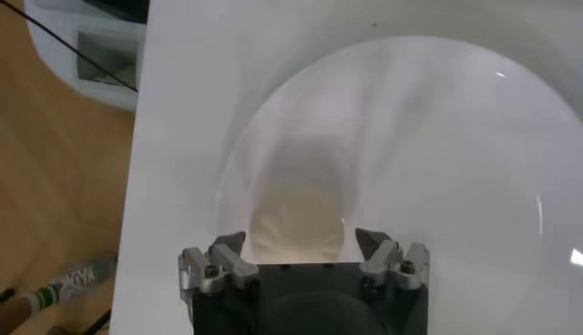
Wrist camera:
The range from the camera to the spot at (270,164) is 25.6 centimetres.
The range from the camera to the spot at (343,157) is 26.0 centimetres.
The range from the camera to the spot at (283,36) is 26.3 centimetres.
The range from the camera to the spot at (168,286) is 28.0 centimetres.
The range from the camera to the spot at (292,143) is 25.6 centimetres.
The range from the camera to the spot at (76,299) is 110.8 centimetres.
